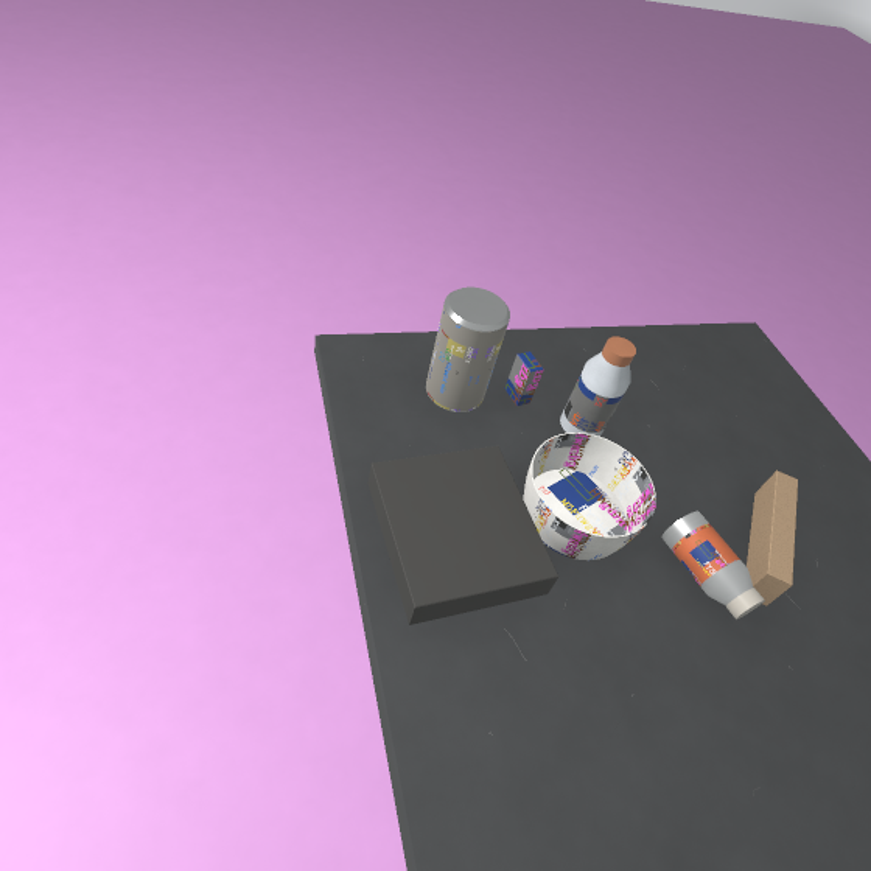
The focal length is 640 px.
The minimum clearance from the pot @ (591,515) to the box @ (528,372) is 8.5 cm.
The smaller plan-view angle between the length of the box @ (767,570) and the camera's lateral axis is 66 deg.
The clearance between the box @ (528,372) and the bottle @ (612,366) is 3.7 cm.
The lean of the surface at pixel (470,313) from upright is 89 deg.
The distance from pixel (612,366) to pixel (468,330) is 14.8 cm.
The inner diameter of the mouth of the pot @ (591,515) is 11.7 cm.
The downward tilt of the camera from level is 48 deg.
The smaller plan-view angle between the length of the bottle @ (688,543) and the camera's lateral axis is 63 deg.
